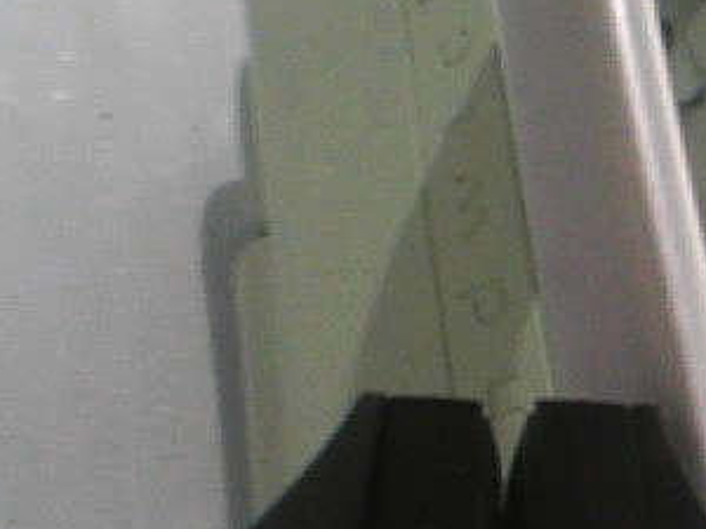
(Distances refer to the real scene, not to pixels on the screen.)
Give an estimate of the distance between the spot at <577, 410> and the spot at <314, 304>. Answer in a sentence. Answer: The spot at <577, 410> and the spot at <314, 304> sit about 11.8 cm from each other.
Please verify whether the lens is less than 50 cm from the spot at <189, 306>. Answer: yes
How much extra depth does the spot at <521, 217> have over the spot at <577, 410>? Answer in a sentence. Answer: Relative to the camera, the spot at <521, 217> is deeper than the spot at <577, 410> by 5.8 cm.
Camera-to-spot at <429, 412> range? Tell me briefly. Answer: The scene depth at the spot at <429, 412> is 11.2 cm.
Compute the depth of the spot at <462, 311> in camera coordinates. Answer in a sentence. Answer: In this image, the depth of the spot at <462, 311> is roughly 17.8 cm.
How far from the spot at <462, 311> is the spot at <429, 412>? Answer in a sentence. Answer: The 3D distance between the spot at <429, 412> and the spot at <462, 311> comes to 6.7 cm.
